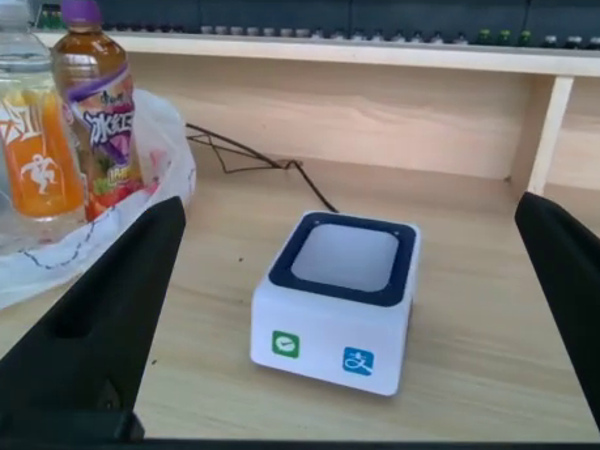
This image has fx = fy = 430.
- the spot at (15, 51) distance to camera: 41.0 cm.
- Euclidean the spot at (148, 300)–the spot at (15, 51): 42.7 cm.
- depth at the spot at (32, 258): 38.5 cm.
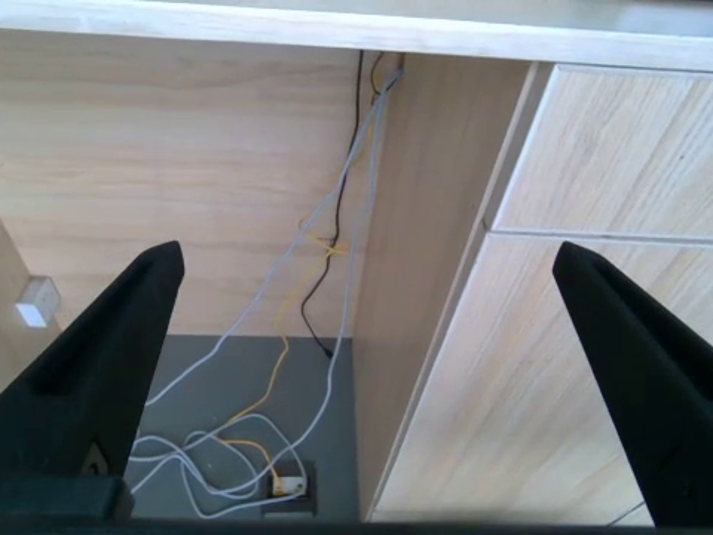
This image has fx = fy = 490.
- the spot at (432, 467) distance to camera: 67.0 cm.
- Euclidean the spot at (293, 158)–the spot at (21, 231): 59.0 cm.
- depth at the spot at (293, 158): 90.6 cm.
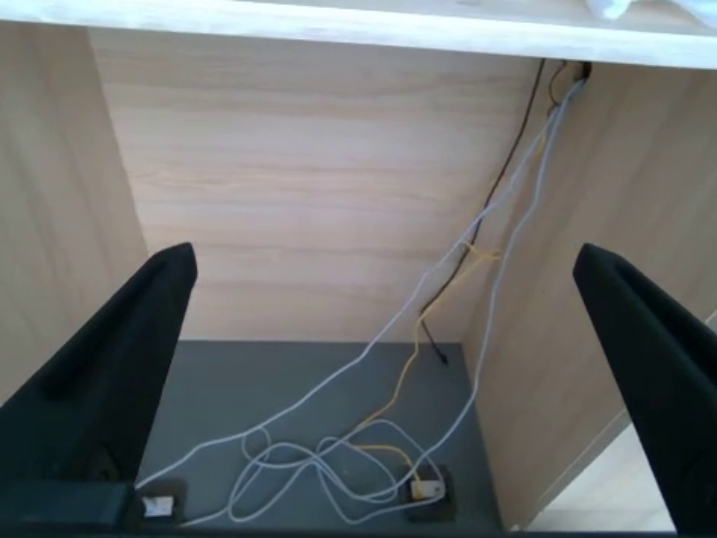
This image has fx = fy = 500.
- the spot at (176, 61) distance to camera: 79.4 cm.
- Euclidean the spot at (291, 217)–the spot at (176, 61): 34.3 cm.
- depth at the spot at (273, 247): 106.7 cm.
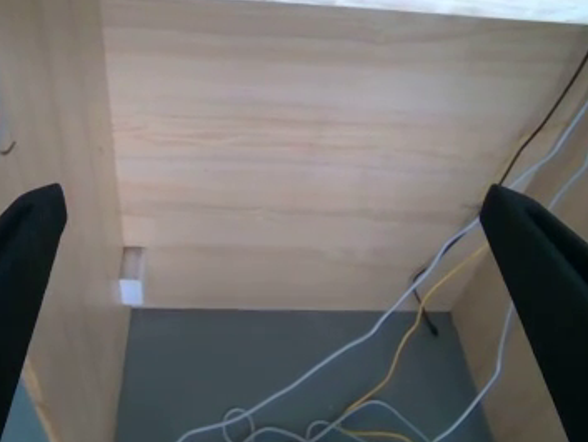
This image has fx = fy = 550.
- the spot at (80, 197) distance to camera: 64.7 cm.
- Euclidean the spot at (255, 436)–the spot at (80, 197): 63.0 cm.
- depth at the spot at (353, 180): 100.8 cm.
